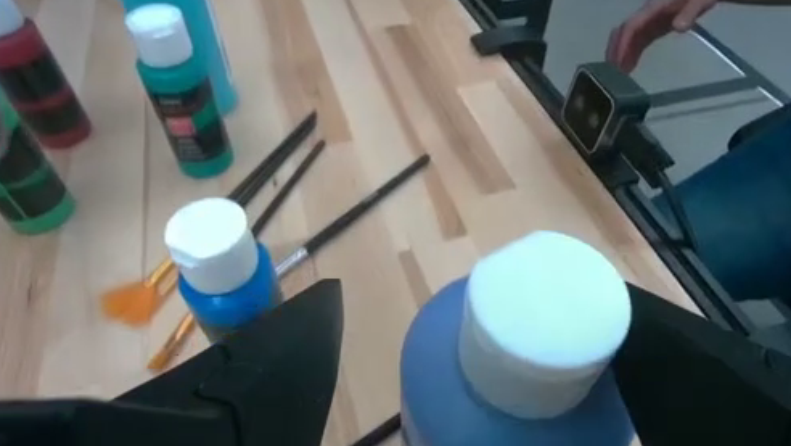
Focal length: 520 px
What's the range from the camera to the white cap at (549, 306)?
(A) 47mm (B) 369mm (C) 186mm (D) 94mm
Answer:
D
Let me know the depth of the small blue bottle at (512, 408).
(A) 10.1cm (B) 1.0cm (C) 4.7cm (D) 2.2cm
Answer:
A
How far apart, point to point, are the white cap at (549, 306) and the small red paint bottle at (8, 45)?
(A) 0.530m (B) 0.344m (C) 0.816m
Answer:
B
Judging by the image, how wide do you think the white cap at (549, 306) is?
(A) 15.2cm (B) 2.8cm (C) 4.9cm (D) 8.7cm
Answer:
B
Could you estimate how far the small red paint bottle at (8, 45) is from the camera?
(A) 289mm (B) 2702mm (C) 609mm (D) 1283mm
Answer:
A
